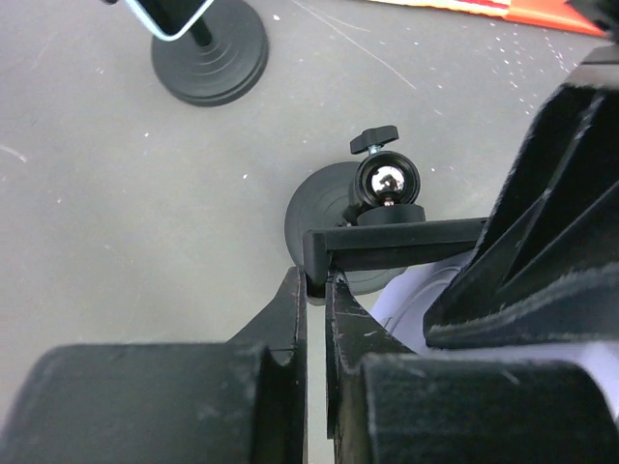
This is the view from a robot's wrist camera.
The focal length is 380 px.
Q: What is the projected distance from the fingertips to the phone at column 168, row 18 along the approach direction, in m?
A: 0.17m
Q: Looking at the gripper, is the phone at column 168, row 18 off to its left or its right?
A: left
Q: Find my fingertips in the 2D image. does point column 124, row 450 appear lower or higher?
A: lower
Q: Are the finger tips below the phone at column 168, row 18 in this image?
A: yes
